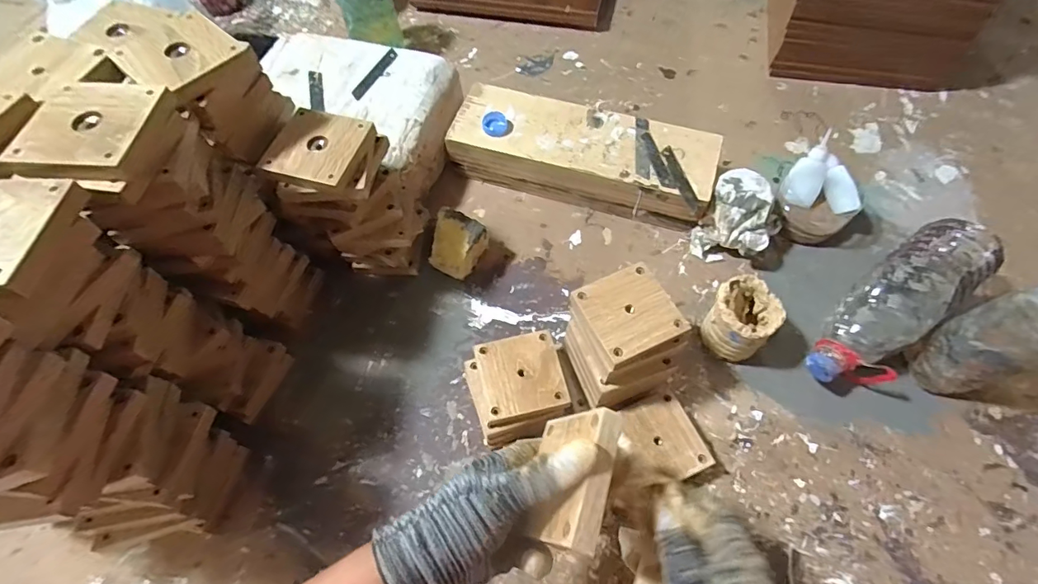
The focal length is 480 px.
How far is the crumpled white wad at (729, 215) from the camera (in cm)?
58.2
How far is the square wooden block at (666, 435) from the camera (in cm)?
47.4
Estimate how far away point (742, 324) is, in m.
0.486
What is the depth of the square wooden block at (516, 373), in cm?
47.5
